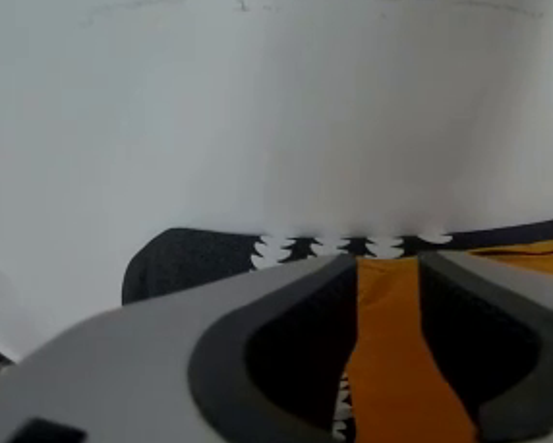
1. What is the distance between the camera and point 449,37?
8.1 inches.
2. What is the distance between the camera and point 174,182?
14.8 inches.
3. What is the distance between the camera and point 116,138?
14.2 inches.
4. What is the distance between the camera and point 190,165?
14.0 inches.
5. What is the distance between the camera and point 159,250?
16.1 inches.
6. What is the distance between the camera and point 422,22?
8.0 inches.
